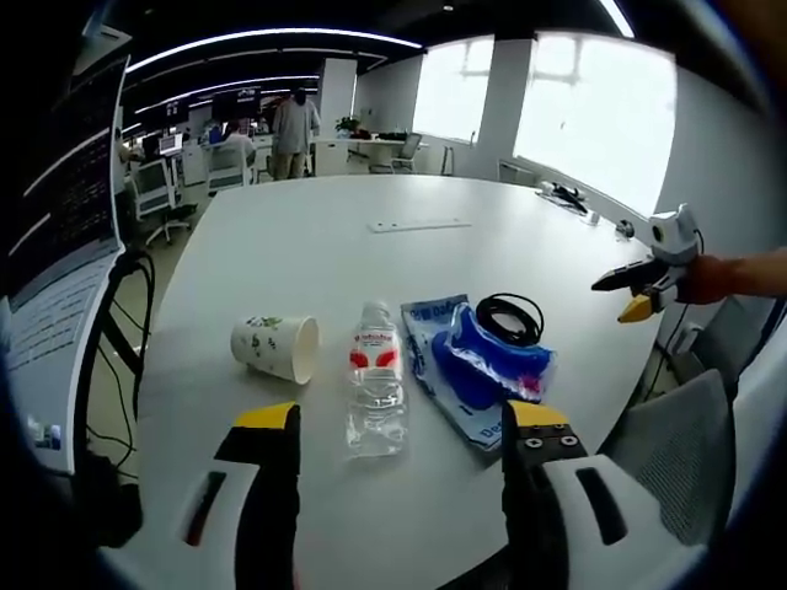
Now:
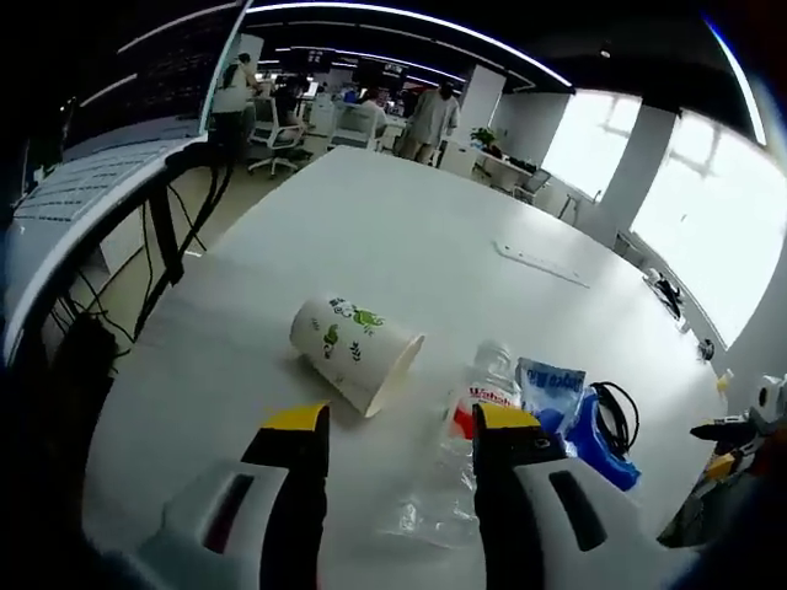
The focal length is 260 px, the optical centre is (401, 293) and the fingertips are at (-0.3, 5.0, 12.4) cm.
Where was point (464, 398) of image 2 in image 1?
[352, 345]
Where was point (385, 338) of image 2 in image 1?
[285, 328]
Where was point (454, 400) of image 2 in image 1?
[349, 349]
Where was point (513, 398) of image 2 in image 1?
[389, 333]
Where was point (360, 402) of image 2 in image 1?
[289, 374]
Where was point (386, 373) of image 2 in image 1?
[292, 347]
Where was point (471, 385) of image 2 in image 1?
[355, 335]
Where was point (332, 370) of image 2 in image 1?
[265, 363]
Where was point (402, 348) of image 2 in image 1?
[297, 329]
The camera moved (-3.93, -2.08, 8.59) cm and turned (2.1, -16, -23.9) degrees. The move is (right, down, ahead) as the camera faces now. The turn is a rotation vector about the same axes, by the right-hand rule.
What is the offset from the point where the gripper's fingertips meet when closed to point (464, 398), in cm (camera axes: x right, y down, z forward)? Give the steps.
Match in image 1: (352, 345)
Lens distortion: too large to triangulate
Depth by eye ≈ 15.9 cm
Right of the camera ≈ 4.1 cm
Down from the camera ≈ 7.0 cm
From the fingertips = (right, down, depth) - fingertips = (4.1, 7.0, 15.9) - (-0.3, 5.0, 12.4) = (4.4, 2.0, 3.5) cm
Between the fingers? no
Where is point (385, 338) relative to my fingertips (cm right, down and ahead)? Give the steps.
Match in image 1: (285, 328)
Lens distortion: too large to triangulate
Depth by eye ≈ 15.7 cm
Right of the camera = (x - centre x) × depth / focal length = (385 - 401) × 15.7 / 260 = -1.0 cm
Down from the camera = (y - centre y) × depth / focal length = (338 - 293) × 15.7 / 260 = 2.7 cm
From the fingertips = (right, down, depth) - fingertips = (-1.0, 2.7, 15.7) - (-0.3, 5.0, 12.4) = (-0.7, -2.3, 3.3) cm
Between the fingers? no
